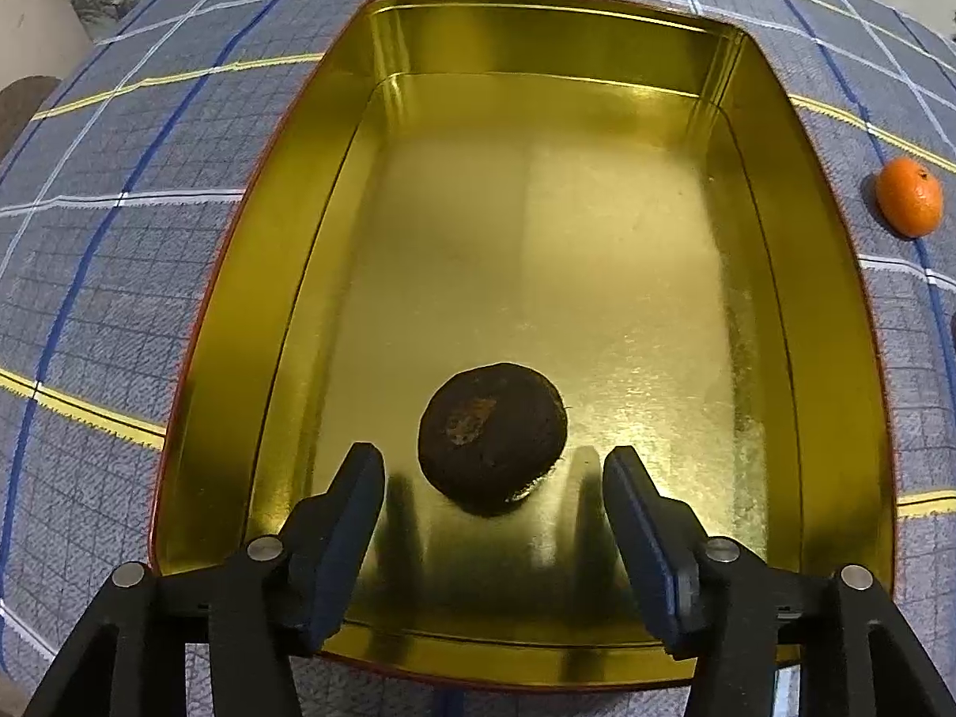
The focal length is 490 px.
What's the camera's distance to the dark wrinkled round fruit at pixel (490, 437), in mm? 114 mm.
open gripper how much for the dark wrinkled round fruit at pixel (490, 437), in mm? 36 mm.
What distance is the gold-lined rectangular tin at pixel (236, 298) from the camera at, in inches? 4.8 in.
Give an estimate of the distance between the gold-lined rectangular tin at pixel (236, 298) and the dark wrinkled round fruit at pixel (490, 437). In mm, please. 79 mm.
